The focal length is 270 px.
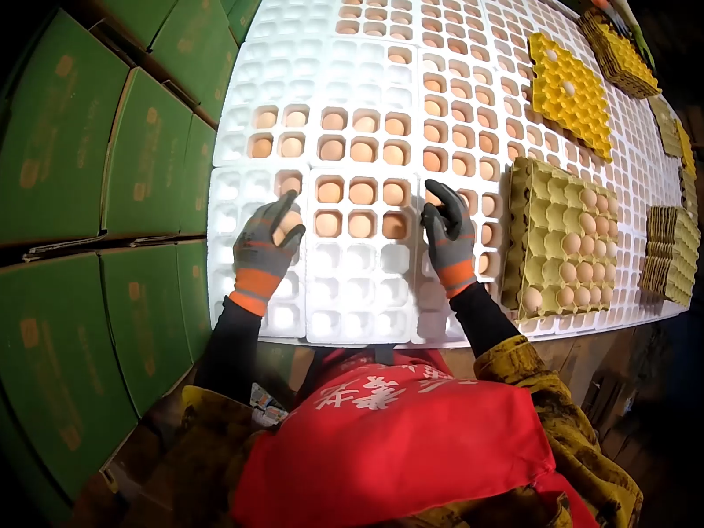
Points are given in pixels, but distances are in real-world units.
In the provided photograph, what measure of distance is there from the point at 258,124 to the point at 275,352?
28.69 inches

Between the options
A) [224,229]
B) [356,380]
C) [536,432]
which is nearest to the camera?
[536,432]

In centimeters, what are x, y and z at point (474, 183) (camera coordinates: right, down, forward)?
(22.2, -14.9, 44.5)

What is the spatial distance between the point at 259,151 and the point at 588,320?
880 mm

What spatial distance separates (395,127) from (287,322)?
420 mm

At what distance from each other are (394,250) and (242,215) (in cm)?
29.1

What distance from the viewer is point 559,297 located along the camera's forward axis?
1.326ft

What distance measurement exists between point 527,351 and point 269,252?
0.37 metres

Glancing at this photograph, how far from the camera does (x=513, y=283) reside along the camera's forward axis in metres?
0.44

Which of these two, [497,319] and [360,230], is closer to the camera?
[497,319]

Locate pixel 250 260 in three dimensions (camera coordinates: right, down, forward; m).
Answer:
(-0.133, -0.005, 0.337)

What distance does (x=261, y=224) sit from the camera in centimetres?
33.8

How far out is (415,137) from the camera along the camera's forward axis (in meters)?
0.43

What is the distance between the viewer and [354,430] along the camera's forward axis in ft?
0.65

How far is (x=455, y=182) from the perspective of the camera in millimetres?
440

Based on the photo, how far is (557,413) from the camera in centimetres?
20.6

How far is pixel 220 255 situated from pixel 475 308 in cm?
43.4

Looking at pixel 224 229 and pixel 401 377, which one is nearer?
pixel 401 377

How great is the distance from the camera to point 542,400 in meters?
0.23

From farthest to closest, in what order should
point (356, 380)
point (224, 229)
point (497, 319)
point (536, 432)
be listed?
1. point (224, 229)
2. point (497, 319)
3. point (356, 380)
4. point (536, 432)

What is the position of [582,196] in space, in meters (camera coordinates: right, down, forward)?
(0.451, -0.140, 0.379)

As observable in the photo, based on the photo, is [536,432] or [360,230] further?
[360,230]

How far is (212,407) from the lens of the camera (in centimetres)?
26.4
